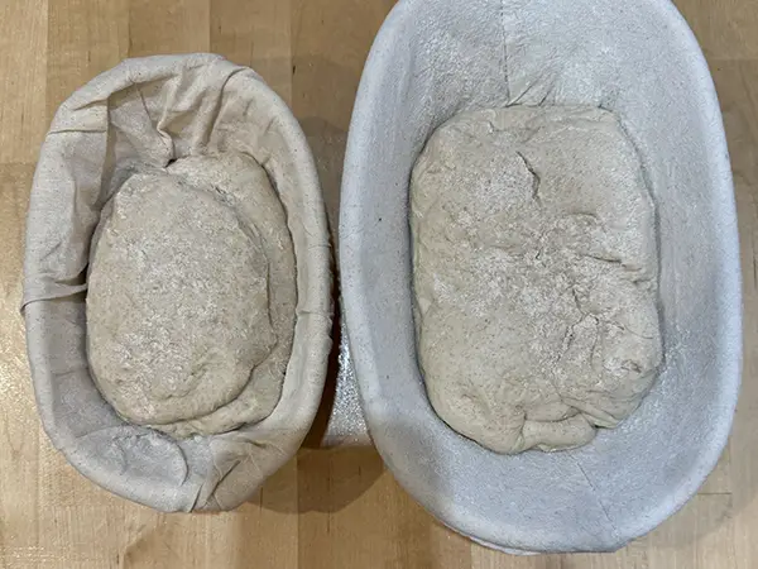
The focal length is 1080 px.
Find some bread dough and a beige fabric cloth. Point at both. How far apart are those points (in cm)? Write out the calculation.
Bread dough: pixel (535, 276), depth ≈ 60.7 cm
Beige fabric cloth: pixel (61, 256), depth ≈ 59.8 cm
Gap in the image plane ≈ 26.5 cm
Depth gap = 60.7 − 59.8 = 0.9 cm
Distance = √(gap in the image plane² + depth gap²) = √(26.5² + 0.9²) = 26.5 cm
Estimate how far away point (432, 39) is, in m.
0.597
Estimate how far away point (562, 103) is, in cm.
63.5
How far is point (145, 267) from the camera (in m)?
0.599
